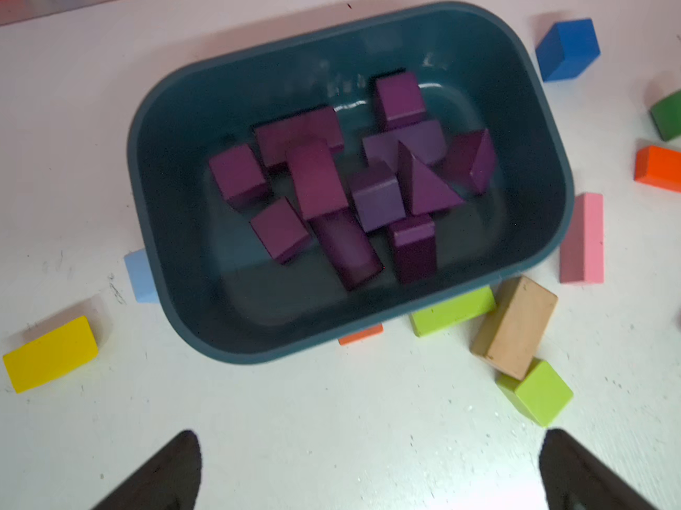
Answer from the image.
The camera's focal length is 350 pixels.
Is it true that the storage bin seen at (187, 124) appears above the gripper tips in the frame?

Yes.

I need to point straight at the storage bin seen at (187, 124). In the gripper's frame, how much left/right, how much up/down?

119 millimetres to the left and 55 millimetres up.

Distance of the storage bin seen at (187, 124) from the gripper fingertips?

~221 millimetres.

